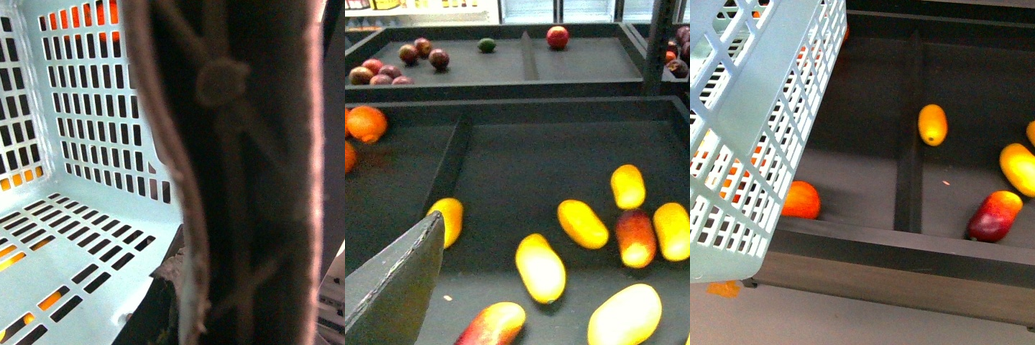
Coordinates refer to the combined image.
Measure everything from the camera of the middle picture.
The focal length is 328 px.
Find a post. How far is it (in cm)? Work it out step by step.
Pixel: (661, 16)
Endpoints: (650, 20), (671, 23)
Size in pixels = sqrt((671 - 650)**2 + (23 - 20)**2) = 21 px
True size ~ 5.5 cm
Depth = focal length * true size / size in pixels = 328 * 5.5 / 21 = 85.9 cm
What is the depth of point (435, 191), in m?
0.654
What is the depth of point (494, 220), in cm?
64.7
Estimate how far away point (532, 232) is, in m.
0.618
